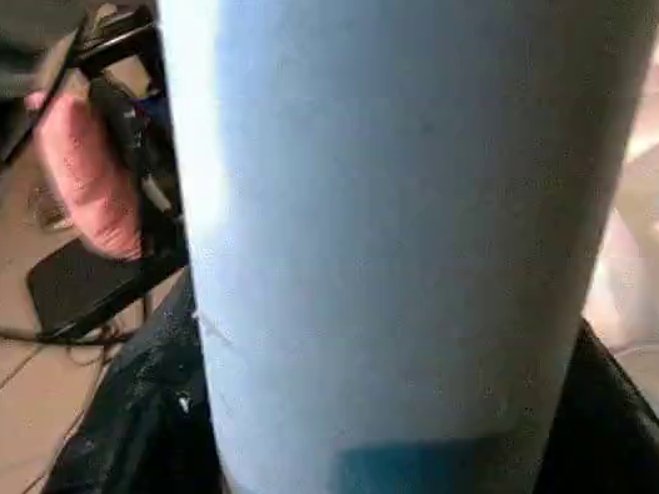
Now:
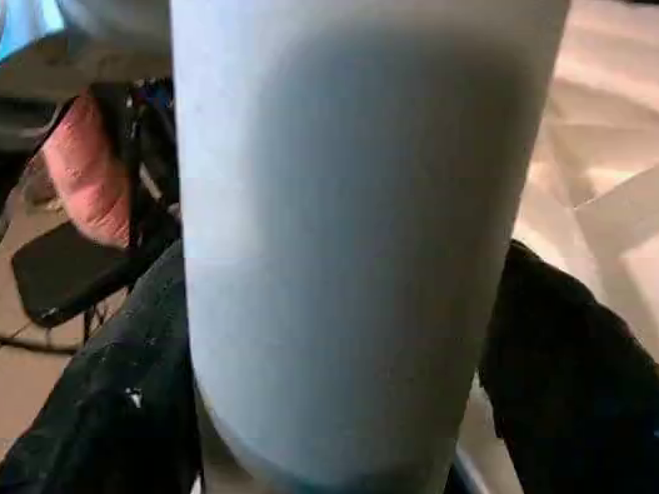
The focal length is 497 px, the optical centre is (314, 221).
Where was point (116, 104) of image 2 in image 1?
[119, 115]
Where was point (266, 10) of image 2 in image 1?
out of view
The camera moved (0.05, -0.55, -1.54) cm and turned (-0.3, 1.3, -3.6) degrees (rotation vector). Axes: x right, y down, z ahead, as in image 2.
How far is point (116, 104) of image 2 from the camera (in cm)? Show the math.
Same point in image 1: (119, 115)
Lens distortion: small
Without the rotation = (119, 115) rotated by (0.3, -1.3, 3.6) degrees = (113, 99)
Parallax in y = 99 - 104 = -5 px, too small to triangulate
Depth by eye ≈ 92.5 cm
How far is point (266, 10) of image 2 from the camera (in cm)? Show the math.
Same point in image 1: out of view, so can't triangulate
Depth by eye ≈ 4.3 cm
